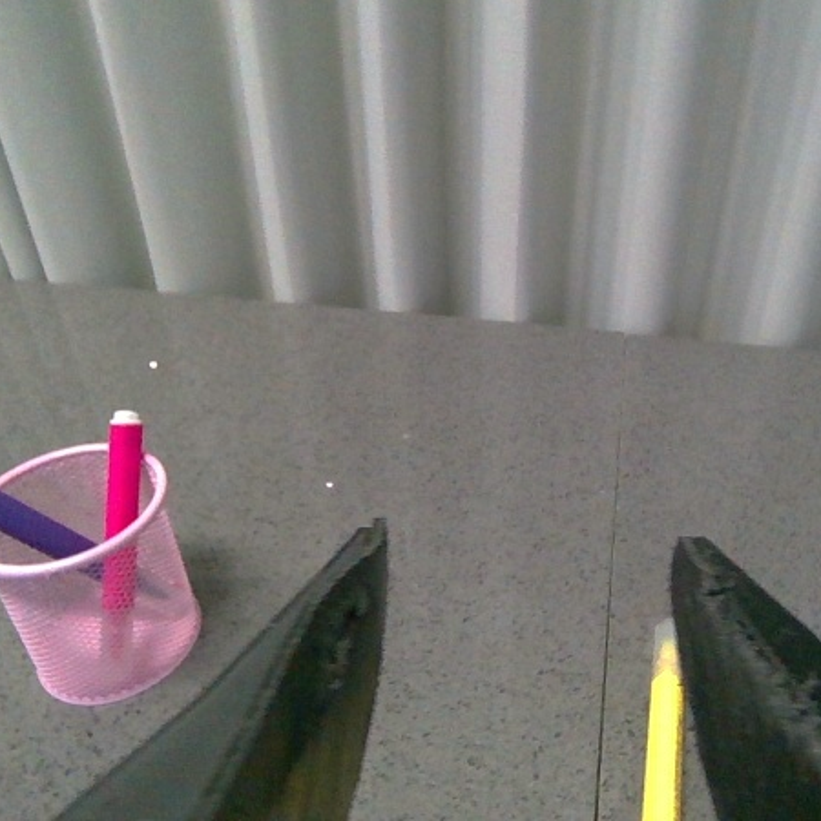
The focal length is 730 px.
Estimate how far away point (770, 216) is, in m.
0.614
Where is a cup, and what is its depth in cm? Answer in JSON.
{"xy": [95, 652], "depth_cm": 32.0}
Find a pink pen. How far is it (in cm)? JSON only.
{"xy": [119, 579], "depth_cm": 30.8}
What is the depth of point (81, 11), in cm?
65.4
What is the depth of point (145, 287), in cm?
80.2
